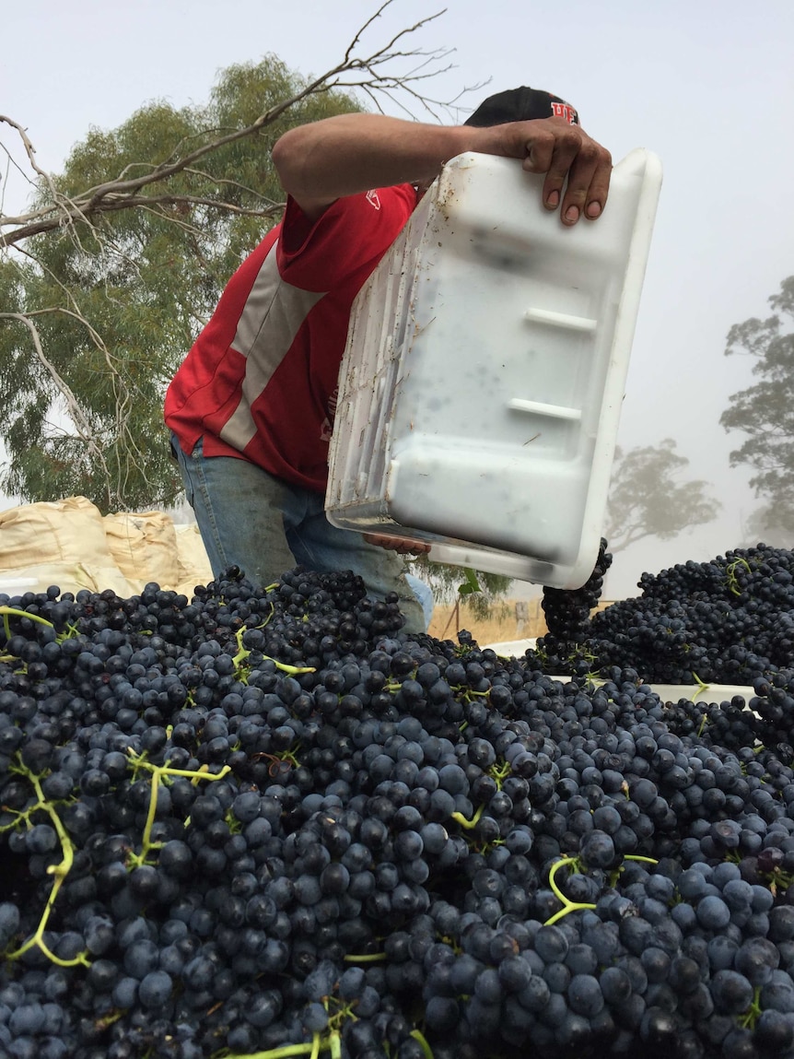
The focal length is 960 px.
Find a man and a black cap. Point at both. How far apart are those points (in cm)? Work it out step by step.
Man: at (305, 321), depth ~ 128.8 cm
Black cap: at (521, 108), depth ~ 114.4 cm
Gap in the image plane ~ 35.2 cm
Depth gap = 128.8 - 114.4 = 14.4 cm
Distance = sqrt(gap in the image plane**2 + depth gap**2) = sqrt(35.2**2 + 14.4**2) = 38.0 cm
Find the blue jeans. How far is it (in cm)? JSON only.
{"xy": [283, 531], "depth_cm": 143.6}
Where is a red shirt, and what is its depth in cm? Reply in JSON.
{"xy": [284, 339], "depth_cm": 130.7}
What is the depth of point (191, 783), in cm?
70.5
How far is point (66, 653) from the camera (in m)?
0.807
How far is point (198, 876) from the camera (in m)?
0.696
